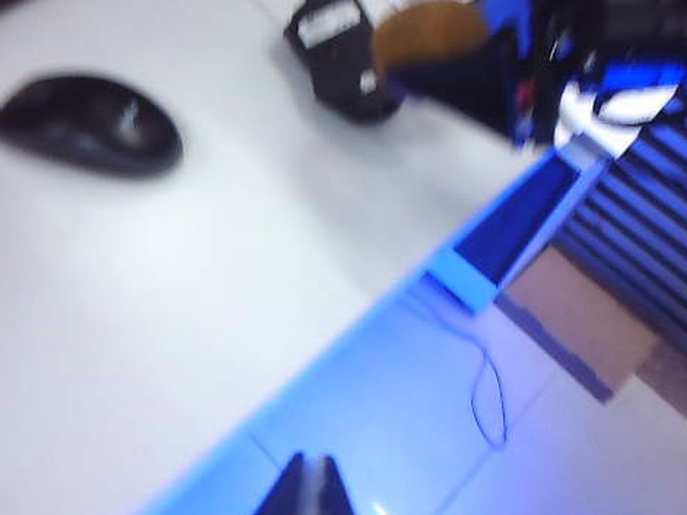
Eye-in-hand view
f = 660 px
Question for the scene: gripper goes 73cm ahead in its facing direction — is the mouse near <91, 121> still beyond it? Yes or no?
Answer: No
so is the mouse near <91, 121> left of the tool tip or what
Yes or no?
Answer: Yes
